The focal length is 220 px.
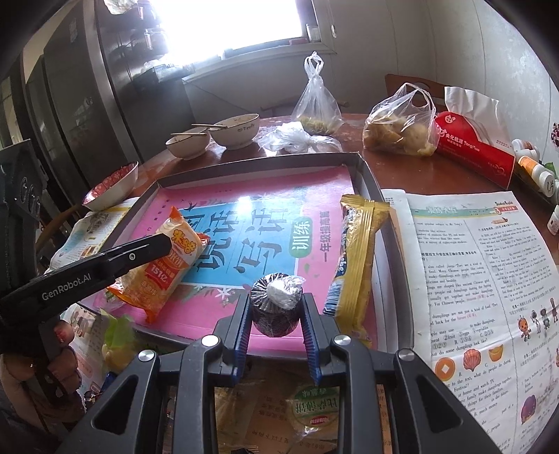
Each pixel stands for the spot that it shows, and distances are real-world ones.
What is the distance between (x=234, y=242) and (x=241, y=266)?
32 millimetres

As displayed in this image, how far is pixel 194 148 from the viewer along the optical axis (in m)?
0.42

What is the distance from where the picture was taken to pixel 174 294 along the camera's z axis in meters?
0.17

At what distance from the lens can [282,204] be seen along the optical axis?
229 millimetres

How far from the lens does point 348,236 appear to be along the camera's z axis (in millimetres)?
133

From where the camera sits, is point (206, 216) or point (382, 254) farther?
point (206, 216)

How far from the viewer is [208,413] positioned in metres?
0.04

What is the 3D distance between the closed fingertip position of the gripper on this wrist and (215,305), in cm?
5.8

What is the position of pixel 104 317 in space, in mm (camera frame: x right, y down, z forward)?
(-129, 55, 115)

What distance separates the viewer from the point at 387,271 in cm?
13.8

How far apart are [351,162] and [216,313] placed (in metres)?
0.22

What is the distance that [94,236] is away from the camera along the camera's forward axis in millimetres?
300

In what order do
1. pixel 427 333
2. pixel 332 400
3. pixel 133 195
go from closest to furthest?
pixel 332 400 → pixel 427 333 → pixel 133 195

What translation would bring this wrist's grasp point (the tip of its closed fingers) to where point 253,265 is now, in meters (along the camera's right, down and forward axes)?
(-0.021, -0.019, 0.049)

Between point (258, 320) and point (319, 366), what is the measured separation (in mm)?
44

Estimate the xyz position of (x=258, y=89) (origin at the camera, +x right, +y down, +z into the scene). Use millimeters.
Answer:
(-109, -899, 1004)

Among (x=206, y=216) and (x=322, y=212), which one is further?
(x=206, y=216)

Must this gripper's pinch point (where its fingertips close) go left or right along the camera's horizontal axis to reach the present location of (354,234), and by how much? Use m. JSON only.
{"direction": "right", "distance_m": 0.049}

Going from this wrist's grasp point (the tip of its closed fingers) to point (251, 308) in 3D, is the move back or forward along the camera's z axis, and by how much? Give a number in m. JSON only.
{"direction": "back", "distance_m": 0.026}

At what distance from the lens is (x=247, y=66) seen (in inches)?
35.30

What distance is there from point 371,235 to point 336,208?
0.08m

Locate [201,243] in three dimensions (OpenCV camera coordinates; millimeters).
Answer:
(-70, -1, 191)

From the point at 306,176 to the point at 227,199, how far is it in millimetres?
102

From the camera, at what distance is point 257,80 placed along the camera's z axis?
0.96 metres

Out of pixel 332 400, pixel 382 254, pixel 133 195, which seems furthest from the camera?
pixel 133 195

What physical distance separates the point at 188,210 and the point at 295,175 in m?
0.15
